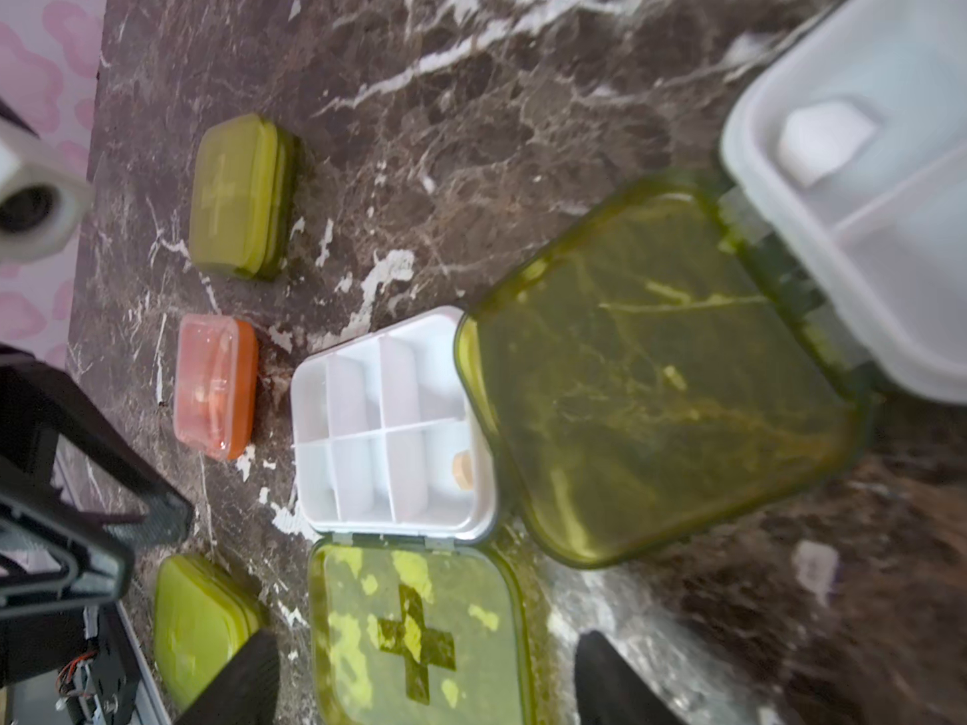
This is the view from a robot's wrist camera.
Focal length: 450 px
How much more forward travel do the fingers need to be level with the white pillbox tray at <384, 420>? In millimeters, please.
66 mm
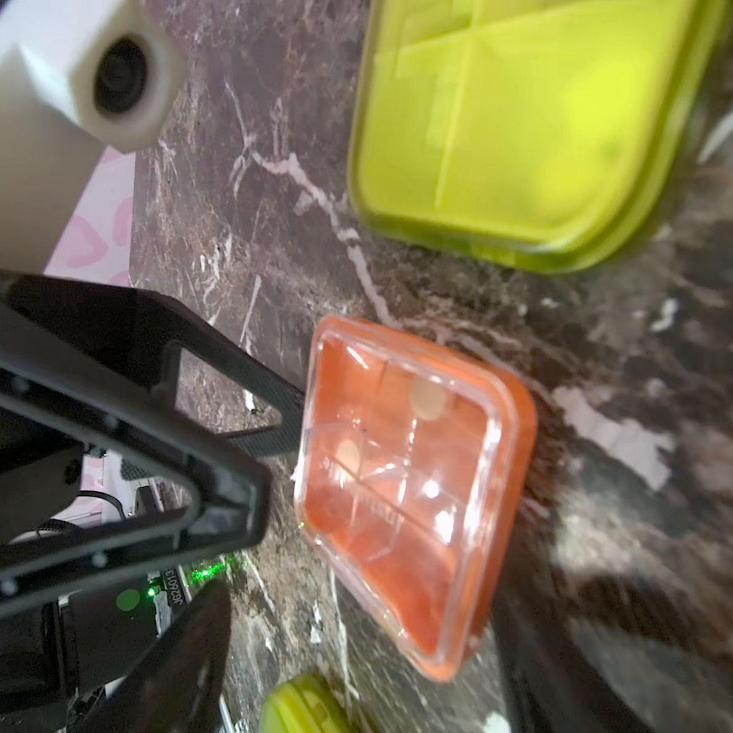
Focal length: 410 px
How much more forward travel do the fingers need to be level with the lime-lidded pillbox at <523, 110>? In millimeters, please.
15 mm
